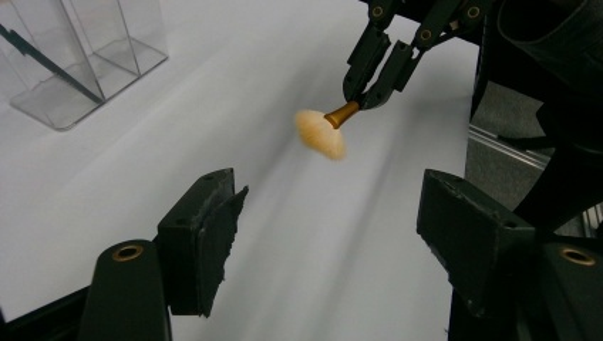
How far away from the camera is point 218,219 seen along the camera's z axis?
0.260 ft

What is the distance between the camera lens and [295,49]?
360 mm

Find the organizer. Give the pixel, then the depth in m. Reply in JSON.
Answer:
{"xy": [77, 64], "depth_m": 0.230}

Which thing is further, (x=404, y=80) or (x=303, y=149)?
(x=303, y=149)

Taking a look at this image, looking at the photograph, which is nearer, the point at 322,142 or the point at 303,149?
the point at 322,142

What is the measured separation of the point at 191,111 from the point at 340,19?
0.836 ft

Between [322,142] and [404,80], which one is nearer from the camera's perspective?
[322,142]

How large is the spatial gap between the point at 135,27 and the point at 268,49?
0.455 feet

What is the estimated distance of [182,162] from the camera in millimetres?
249

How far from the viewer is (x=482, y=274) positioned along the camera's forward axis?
0.071 m

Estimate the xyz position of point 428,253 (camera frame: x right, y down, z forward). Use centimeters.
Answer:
(10.1, 6.6, 24.5)

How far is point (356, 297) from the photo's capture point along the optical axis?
215 mm

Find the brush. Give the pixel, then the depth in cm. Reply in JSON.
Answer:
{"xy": [323, 131], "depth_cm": 13.3}

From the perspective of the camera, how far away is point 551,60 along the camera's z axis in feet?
0.844

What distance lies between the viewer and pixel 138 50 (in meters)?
0.275

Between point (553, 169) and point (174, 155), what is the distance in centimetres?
43.5

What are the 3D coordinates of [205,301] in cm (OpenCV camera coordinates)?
(-2.3, 3.1, 7.3)

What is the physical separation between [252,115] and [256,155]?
46mm

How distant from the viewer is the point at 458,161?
30.8cm
